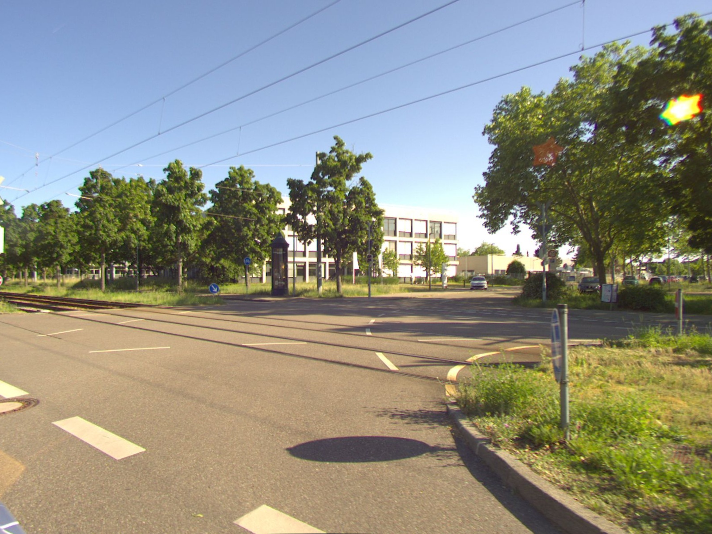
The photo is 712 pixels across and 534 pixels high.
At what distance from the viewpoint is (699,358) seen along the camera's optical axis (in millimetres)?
8339

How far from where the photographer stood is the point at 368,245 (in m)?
32.7

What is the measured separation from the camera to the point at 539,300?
89.5 feet

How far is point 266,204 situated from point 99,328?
30.6 meters

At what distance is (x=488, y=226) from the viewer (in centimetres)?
3240

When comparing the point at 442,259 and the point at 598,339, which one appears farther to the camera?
the point at 442,259

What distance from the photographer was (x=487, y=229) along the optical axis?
32550 millimetres

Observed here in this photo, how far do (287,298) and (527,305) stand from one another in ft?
61.6

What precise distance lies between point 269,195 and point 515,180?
27246 mm

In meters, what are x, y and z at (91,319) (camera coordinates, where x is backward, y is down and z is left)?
(-15.57, 1.87, 9.63)

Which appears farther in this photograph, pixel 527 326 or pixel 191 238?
pixel 191 238

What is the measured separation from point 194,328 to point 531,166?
1803cm

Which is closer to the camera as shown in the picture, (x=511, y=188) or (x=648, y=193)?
(x=648, y=193)

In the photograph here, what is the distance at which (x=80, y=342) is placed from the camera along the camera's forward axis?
31.9 feet

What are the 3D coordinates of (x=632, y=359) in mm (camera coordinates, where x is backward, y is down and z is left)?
(-8012, 1552, -4753)

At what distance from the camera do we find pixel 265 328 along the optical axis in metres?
13.0

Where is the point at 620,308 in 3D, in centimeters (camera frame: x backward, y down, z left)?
(-2316, 199, -1314)

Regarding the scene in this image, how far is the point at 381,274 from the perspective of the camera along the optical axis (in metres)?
61.3

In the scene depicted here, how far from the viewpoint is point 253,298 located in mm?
37165

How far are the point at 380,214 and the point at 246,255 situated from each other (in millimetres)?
13884

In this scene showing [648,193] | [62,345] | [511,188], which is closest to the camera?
[62,345]

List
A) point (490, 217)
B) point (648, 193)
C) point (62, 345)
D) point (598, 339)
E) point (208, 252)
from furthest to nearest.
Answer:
point (208, 252) → point (490, 217) → point (648, 193) → point (598, 339) → point (62, 345)

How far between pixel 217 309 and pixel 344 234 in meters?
14.8
